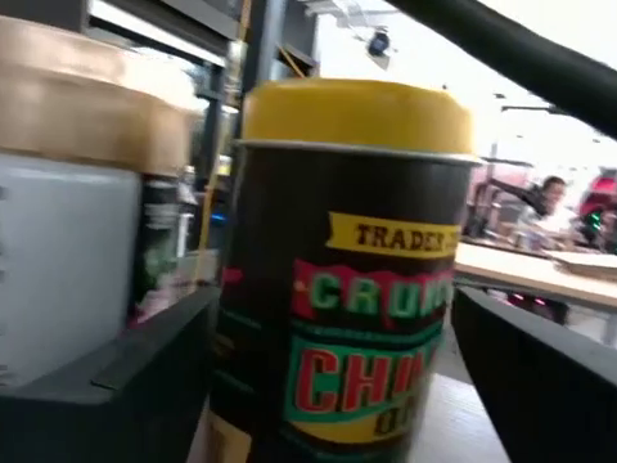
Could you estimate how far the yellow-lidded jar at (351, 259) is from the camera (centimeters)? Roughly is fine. 7 cm.
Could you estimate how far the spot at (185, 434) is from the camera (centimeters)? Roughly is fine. 8 cm.
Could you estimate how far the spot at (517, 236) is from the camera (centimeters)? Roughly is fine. 299 cm.
